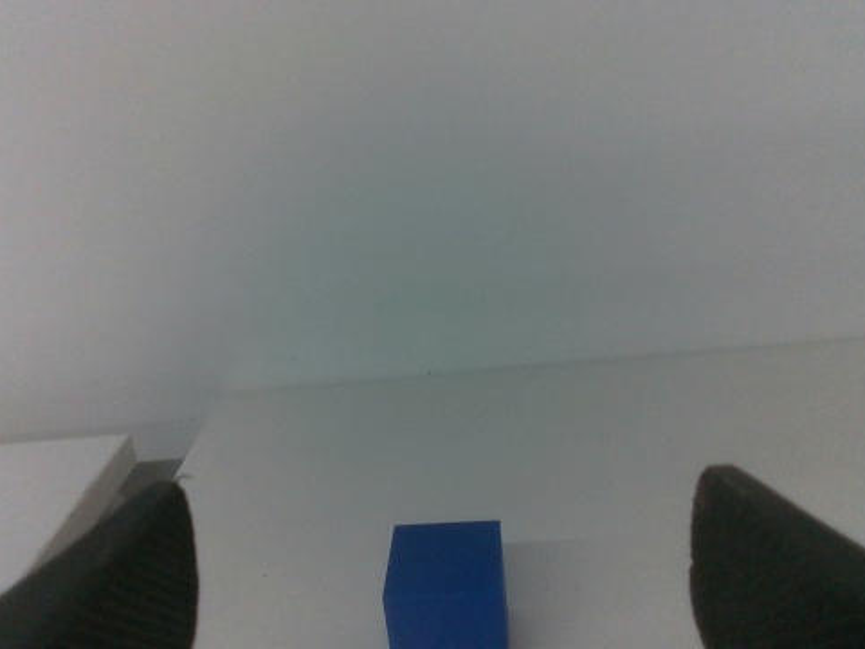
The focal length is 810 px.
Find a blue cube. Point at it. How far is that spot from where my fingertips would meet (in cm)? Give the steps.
Where the fingertips would meet: at (442, 537), depth: about 11.9 cm
Blue cube: at (446, 610), depth: about 33.9 cm
Forward = object depth - fingertip depth = 33.9 - 11.9 = 22.0 cm
Right of the fingertips: about 0.9 cm
Down from the fingertips: about 8.7 cm
Distance = sqrt(forward^2 + right^2 + down^2) = sqrt(22.0^2 + 0.9^2 + 8.7^2) = 23.7 cm
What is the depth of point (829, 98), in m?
0.56
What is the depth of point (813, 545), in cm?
9.1
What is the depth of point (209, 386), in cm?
66.2
